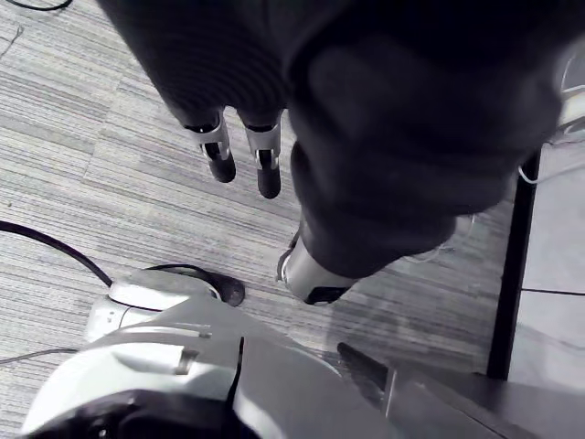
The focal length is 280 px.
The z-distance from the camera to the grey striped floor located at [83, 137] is 21.5 in.
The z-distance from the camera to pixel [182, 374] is 3.3 in.
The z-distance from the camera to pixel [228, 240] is 23.1 in.
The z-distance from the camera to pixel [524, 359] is 26.8 in.
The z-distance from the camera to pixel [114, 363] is 3.3 in.
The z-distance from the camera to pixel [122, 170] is 21.9 in.
